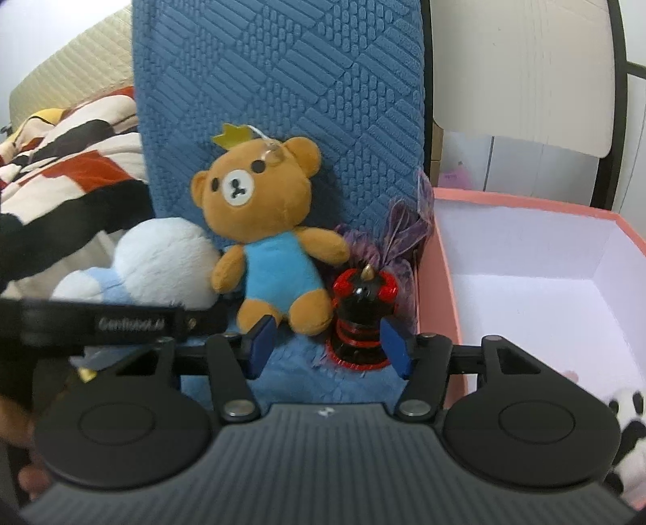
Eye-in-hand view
1. Under 0.2 m from the camera, the point at (534, 233)? Answer yes or no.
no
2. The point at (540, 126) — depth?
about 0.267 m
3. From the camera, how far is the point at (544, 47)?
about 0.215 m
4. Camera-to-point at (312, 135) range?
about 0.282 m
5. Work out how far the point at (137, 359) is from the camera's viewpoint.
about 0.073 m
6. In this image, is the point at (487, 285) over 0.7 m away from the camera? Answer yes or no.
no
7. So how far away from us is the point at (174, 190) in this picture?
about 0.356 m
